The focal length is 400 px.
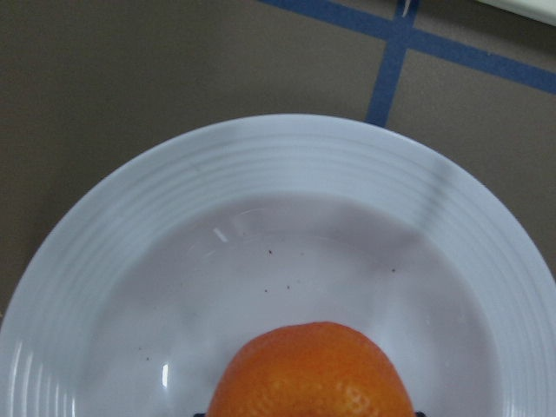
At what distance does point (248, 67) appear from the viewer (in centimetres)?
18.2

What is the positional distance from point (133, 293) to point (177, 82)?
93 millimetres

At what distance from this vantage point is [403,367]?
17.3 centimetres

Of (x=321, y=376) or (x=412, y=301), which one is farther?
(x=412, y=301)

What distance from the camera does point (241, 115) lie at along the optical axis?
18.1 centimetres

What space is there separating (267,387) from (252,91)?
0.402 feet

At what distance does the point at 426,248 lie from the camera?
0.516ft

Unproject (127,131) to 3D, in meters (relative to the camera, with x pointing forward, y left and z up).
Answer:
(0.178, 0.067, 0.035)

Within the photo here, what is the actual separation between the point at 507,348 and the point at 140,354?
144mm

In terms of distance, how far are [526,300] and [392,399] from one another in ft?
0.23

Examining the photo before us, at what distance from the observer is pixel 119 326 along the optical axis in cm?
15.6

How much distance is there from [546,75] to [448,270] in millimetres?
111

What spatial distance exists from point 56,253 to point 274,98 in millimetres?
108

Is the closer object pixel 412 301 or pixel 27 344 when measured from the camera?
pixel 27 344

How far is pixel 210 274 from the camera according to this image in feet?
0.55

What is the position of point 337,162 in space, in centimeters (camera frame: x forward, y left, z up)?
(15.0, -2.2, 1.8)

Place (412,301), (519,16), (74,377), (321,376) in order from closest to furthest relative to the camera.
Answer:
1. (321,376)
2. (74,377)
3. (412,301)
4. (519,16)

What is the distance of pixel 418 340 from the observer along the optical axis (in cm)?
17.1

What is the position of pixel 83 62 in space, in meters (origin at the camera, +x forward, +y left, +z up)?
(0.178, 0.086, 0.065)

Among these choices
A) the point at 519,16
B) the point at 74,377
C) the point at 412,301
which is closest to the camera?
the point at 74,377

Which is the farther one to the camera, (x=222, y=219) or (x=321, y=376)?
(x=222, y=219)

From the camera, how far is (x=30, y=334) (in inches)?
5.53

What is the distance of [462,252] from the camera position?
15.4cm
